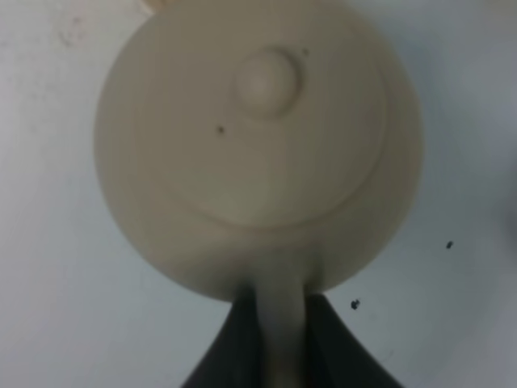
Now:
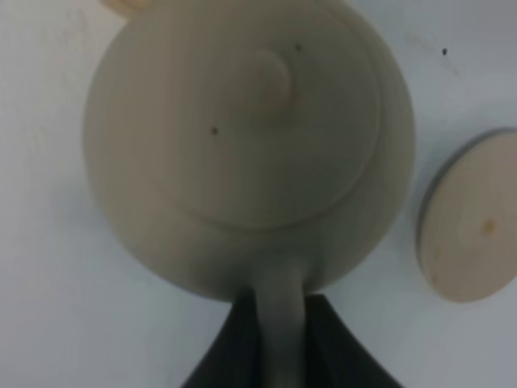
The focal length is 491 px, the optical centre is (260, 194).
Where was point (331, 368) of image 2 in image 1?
on the gripper
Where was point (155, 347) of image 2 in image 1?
hidden
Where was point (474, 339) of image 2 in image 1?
out of view
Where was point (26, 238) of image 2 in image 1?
[128, 246]
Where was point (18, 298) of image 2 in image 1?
[127, 301]
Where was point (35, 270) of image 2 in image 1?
[139, 274]
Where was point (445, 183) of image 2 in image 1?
out of view
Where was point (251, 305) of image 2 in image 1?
on the gripper
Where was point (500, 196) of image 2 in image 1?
out of view
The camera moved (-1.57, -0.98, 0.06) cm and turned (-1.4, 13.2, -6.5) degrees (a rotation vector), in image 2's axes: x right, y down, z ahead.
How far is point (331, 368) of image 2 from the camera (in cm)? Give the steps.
Match in image 1: it moves with the camera, so can't triangulate
Estimated depth ≈ 8.4 cm
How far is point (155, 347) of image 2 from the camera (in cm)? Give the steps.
Match in image 1: hidden, so can't triangulate
Estimated depth ≈ 24.9 cm
